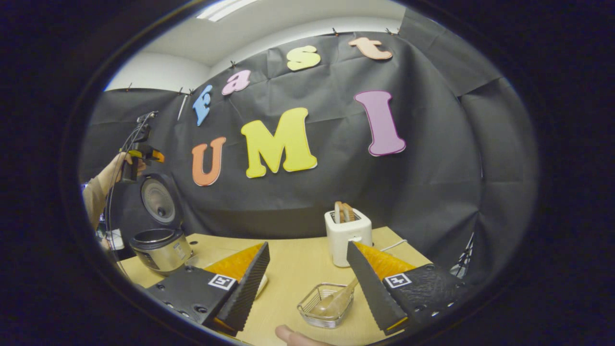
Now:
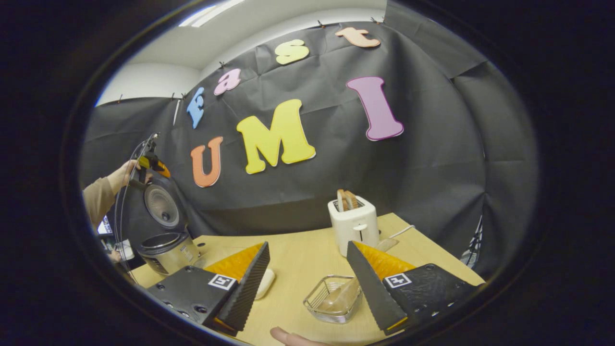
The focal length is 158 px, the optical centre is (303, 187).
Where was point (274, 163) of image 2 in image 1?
[275, 170]
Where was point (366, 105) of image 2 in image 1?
[371, 120]
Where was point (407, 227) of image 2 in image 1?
[400, 241]
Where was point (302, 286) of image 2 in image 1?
[294, 292]
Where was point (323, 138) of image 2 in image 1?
[325, 149]
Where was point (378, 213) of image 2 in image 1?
[373, 227]
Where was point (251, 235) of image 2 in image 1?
[245, 238]
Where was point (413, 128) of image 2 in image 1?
[415, 145]
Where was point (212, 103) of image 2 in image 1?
[218, 102]
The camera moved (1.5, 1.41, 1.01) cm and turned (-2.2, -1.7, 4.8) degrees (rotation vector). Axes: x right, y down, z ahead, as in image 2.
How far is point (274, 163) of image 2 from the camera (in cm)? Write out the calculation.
Match in image 1: (275, 170)
Lens distortion: small
Corrected for the turn = (275, 170) rotated by (2.2, 1.7, -4.8) degrees = (278, 166)
Parallax in x = 278 − 274 = 4 px, too small to triangulate
Depth by eye ≈ 65.8 cm
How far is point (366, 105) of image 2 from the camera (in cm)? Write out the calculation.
Match in image 1: (371, 120)
Lens distortion: too large to triangulate
Depth by eye ≈ 48.9 cm
